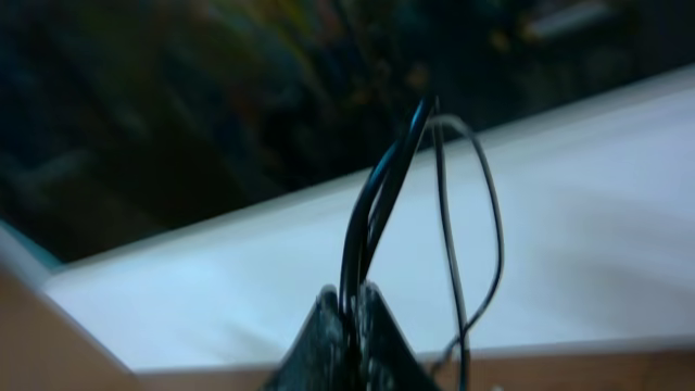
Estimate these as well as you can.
Depth of the spot at pixel 462,178 from the viewer?
Answer:
46.3 centimetres
How far is the spot at pixel 555,319 from where the picture was taken?
Answer:
54.3 centimetres
Does the spot at pixel 97,287 appear deeper in the image than the spot at pixel 130,98? (yes/no)
Answer:
No
